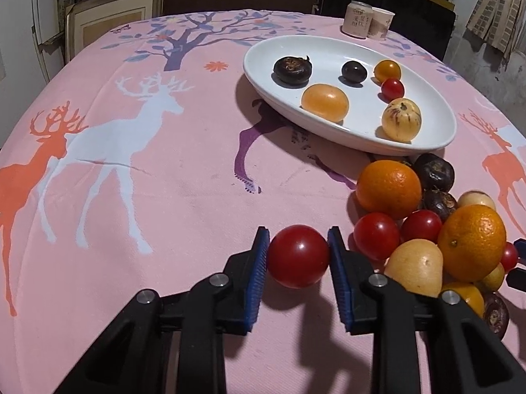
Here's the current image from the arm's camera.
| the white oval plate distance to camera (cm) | 27 |
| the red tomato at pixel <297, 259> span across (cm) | 3 |
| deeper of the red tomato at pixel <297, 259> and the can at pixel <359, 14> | can |
